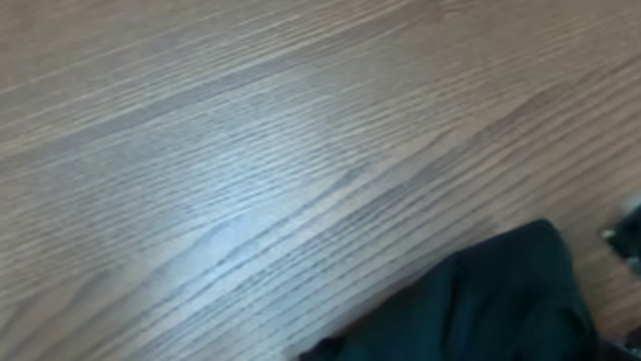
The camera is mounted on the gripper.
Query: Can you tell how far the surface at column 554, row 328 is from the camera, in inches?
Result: It's roughly 17.9 in from the lens.
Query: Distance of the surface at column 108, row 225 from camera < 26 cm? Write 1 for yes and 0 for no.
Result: 0
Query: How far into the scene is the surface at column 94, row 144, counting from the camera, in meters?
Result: Roughly 0.442 m.
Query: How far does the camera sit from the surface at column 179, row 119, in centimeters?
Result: That's 45.8 cm.
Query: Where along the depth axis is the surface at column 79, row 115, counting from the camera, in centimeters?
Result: 44.4 cm from the camera.
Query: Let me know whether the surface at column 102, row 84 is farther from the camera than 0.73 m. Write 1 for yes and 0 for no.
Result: 0
